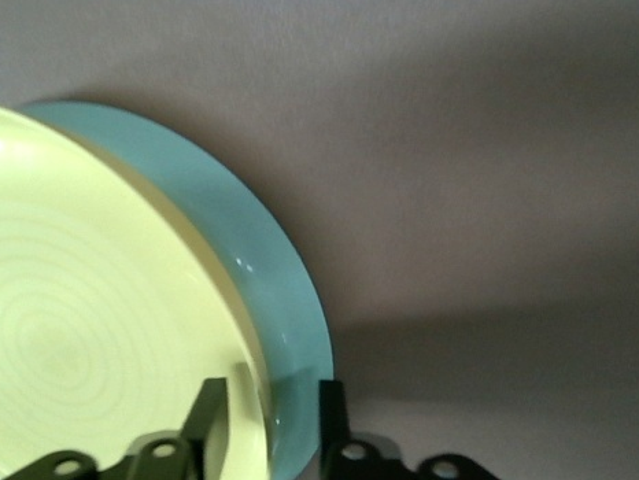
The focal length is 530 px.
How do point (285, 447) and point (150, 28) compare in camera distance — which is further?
point (285, 447)

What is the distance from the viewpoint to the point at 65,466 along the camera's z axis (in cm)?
11.1

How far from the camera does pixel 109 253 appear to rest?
17.4 centimetres

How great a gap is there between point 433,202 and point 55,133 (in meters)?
0.110

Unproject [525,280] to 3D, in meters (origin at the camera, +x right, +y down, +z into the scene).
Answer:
(0.059, 0.011, 0.153)

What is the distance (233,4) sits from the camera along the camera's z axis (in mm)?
149

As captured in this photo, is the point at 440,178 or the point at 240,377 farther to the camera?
the point at 240,377

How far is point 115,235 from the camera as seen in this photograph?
170 millimetres

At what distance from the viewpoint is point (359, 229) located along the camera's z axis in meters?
0.162

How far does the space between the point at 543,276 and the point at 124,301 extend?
13.3 cm

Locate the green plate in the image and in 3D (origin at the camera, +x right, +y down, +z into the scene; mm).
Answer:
(266, 287), at (-17, 15, 170)

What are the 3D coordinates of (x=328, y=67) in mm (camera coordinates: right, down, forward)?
(2, -49, 148)

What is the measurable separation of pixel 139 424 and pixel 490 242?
0.143 m

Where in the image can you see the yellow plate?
(47, 316)

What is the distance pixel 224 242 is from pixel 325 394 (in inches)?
2.21

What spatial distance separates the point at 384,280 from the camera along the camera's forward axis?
16.6 centimetres

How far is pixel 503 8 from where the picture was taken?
130mm

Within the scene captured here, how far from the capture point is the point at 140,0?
157 mm

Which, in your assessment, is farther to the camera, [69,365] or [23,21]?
[69,365]
